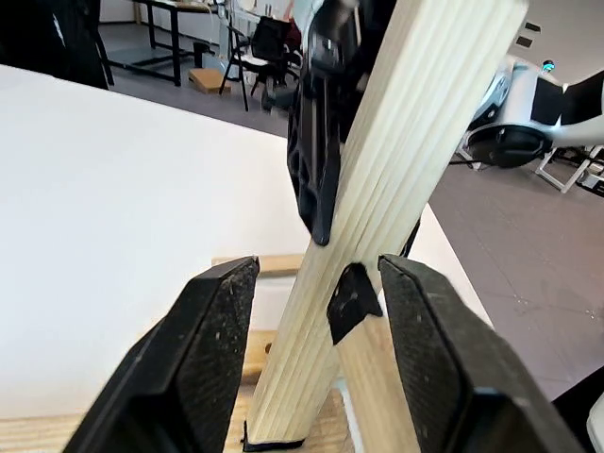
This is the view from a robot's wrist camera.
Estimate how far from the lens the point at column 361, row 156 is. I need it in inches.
I'd estimate 4.4 in.
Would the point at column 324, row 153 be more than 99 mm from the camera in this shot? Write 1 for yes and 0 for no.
1
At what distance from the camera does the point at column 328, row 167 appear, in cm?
Its depth is about 12.1 cm.
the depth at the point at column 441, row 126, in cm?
Around 11.0 cm.
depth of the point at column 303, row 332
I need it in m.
Estimated at 0.147 m.
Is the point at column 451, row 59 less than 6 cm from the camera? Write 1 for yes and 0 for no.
0
